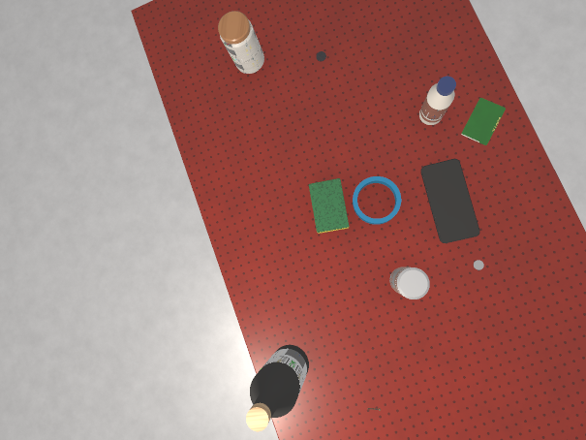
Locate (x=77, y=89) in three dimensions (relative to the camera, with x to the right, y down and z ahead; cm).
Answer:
(-90.3, -54.7, 172.5)

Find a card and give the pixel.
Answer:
(483, 121)

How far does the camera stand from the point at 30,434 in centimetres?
159.4

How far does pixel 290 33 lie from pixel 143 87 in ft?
3.25

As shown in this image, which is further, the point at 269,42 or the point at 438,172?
the point at 269,42

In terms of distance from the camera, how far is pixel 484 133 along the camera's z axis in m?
0.83

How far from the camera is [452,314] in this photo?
803 mm

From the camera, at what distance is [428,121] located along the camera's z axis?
830 mm

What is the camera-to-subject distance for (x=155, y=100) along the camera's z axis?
1.67m

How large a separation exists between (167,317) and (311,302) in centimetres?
91.3

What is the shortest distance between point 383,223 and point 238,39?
1.482 ft

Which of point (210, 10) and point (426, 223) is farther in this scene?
point (210, 10)

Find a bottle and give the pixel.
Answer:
[438,101]

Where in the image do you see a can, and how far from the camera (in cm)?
[410,282], 69.1 cm

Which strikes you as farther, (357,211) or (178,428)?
(178,428)

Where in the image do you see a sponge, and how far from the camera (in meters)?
[328,205], 0.829 meters

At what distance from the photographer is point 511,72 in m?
1.49

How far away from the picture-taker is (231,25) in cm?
77.9

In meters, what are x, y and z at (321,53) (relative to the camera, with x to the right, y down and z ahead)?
(0.061, -0.359, 0.893)

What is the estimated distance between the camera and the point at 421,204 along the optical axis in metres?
0.83

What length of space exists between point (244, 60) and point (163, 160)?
2.950ft
